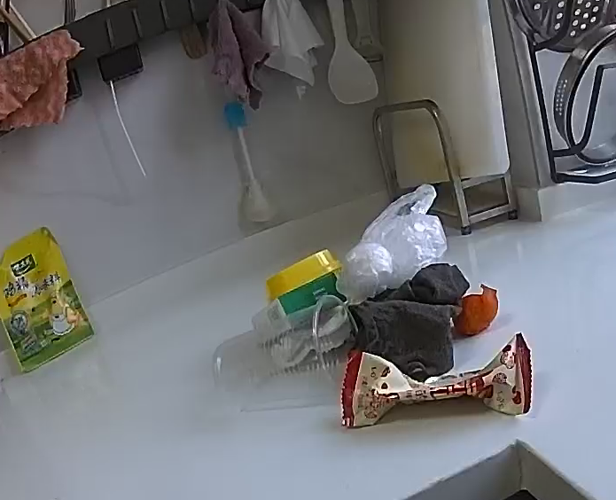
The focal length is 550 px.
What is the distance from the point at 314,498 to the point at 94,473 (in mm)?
204

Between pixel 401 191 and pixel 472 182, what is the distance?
8.02 inches

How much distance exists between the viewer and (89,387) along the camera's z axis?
557mm

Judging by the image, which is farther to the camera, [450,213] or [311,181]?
[311,181]

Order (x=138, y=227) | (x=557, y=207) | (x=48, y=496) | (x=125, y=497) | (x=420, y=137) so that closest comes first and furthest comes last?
1. (x=125, y=497)
2. (x=48, y=496)
3. (x=557, y=207)
4. (x=420, y=137)
5. (x=138, y=227)

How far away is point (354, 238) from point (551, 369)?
0.489 m

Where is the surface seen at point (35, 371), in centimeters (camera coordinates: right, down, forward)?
(-40.0, 14.5, 70.4)

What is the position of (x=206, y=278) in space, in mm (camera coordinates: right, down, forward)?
(-149, 37, 793)

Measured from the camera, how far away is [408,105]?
2.236 ft

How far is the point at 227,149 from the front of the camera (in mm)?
785

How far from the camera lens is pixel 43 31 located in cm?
68.4

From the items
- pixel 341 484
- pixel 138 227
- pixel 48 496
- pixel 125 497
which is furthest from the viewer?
pixel 138 227

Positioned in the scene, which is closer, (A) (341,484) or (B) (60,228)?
(A) (341,484)

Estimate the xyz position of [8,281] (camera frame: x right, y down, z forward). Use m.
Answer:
(-0.441, 0.017, 0.715)

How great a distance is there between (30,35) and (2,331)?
16.71 inches

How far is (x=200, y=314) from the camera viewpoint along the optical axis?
663mm

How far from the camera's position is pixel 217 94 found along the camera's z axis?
30.17 inches

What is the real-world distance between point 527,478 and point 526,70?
485 millimetres

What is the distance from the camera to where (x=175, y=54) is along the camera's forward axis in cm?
74.4

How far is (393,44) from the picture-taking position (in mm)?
735

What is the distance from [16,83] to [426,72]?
51.2 centimetres

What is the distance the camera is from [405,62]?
0.709 m
